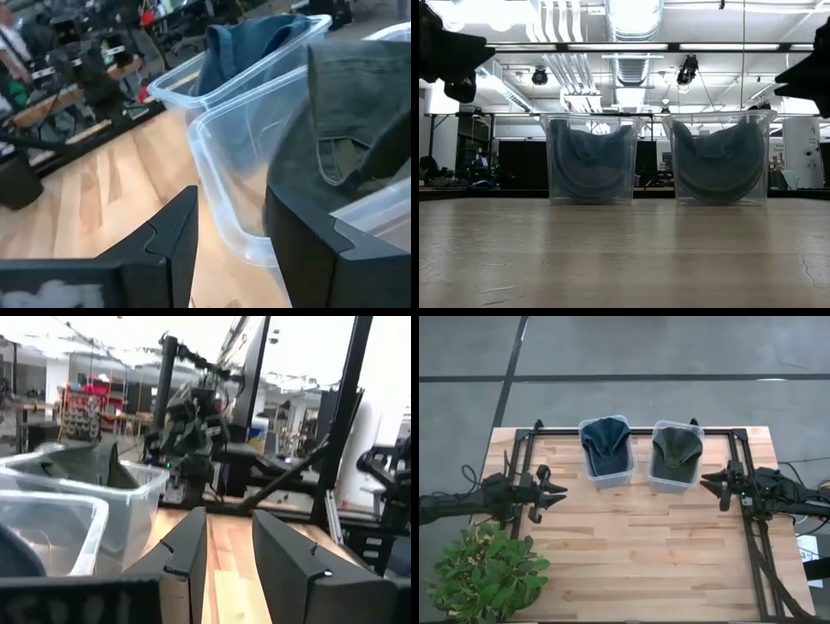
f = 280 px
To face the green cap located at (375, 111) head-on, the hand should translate 140 mm to the right and 1 mm up.
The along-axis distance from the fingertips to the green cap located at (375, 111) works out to 157 mm.
